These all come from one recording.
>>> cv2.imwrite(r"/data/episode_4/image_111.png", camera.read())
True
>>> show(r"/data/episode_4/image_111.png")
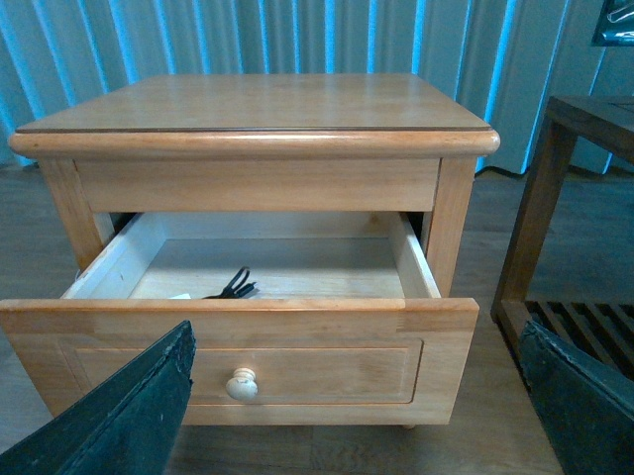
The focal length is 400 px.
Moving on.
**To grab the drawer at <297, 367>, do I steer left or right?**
Left

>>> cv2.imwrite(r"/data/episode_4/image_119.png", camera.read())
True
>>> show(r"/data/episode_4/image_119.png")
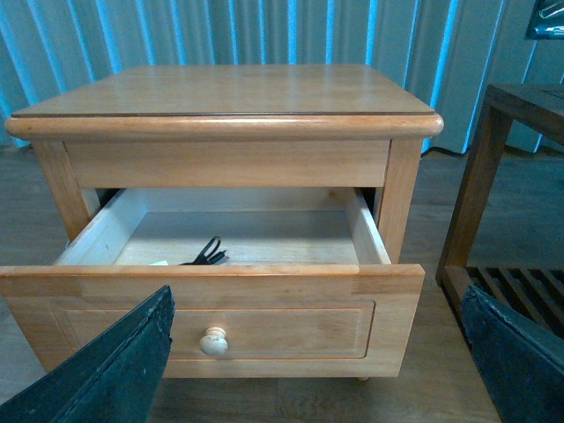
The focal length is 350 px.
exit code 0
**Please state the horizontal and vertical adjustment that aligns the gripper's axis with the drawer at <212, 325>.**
2.9 inches to the left; 7.2 inches down

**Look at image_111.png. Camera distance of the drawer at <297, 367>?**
12.9 inches

